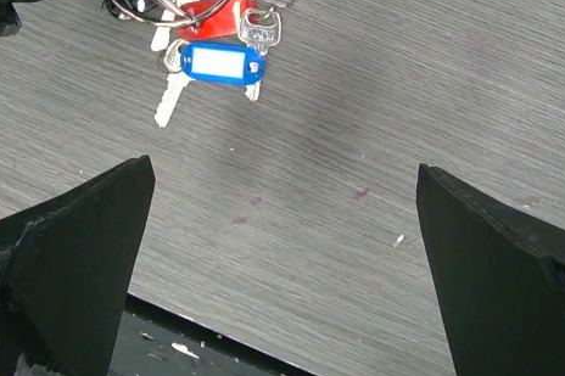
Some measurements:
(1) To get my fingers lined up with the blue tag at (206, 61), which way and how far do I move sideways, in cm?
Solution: 4.6 to the left
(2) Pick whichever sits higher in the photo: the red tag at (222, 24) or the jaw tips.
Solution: The red tag at (222, 24).
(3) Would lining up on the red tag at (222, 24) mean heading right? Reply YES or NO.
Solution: NO.
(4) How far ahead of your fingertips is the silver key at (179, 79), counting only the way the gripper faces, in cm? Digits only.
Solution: 11.3
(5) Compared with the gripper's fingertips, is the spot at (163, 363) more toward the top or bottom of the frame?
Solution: Bottom.
